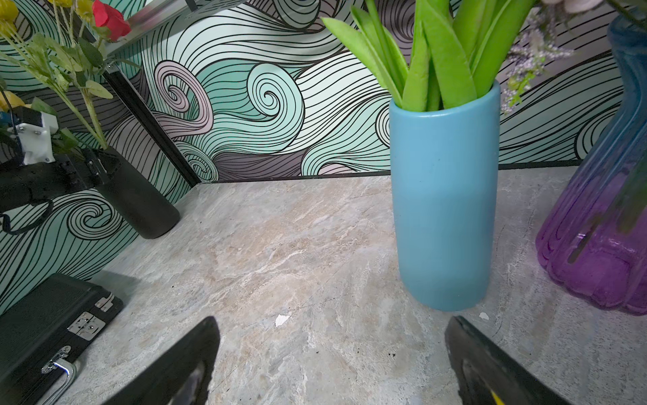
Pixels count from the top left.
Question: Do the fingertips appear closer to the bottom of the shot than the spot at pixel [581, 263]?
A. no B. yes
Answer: B

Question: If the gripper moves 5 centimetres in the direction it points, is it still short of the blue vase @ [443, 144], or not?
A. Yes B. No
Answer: A

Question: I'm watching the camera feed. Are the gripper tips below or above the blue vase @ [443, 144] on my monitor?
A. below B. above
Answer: A

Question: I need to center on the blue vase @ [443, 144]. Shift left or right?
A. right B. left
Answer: A

